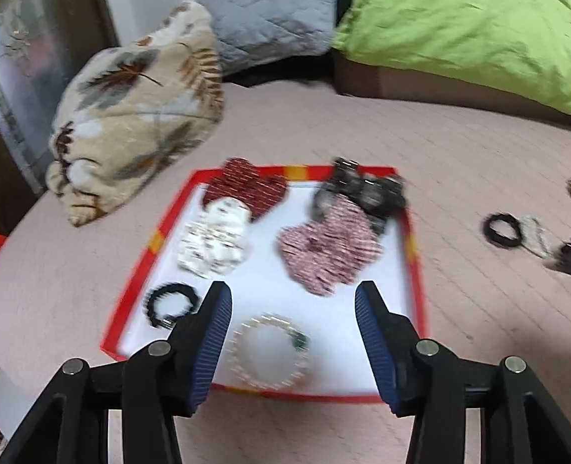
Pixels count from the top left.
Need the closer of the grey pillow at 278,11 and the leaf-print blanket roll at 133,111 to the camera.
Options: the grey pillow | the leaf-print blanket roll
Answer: the leaf-print blanket roll
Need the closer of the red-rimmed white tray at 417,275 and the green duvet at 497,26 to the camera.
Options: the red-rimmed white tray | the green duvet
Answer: the red-rimmed white tray
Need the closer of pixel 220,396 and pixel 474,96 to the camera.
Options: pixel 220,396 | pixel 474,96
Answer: pixel 220,396
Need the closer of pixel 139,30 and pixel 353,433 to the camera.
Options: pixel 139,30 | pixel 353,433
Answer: pixel 353,433
